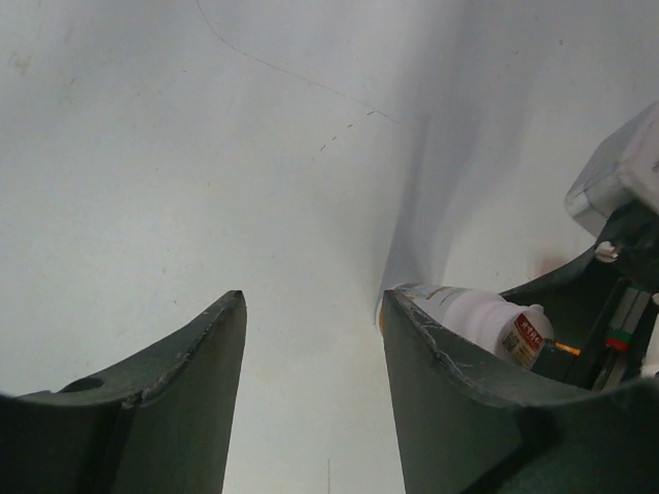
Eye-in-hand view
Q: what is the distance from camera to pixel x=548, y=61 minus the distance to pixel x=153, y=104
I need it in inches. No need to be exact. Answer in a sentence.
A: Relative to pixel x=153, y=104, pixel x=548, y=61 is further back by 5 inches.
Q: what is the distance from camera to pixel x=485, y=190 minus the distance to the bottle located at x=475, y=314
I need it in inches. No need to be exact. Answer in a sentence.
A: Relative to the bottle located at x=475, y=314, pixel x=485, y=190 is further back by 5 inches.
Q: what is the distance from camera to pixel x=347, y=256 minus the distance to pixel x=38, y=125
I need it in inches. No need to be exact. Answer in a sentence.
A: Relative to pixel x=38, y=125, pixel x=347, y=256 is further back by 3 inches.
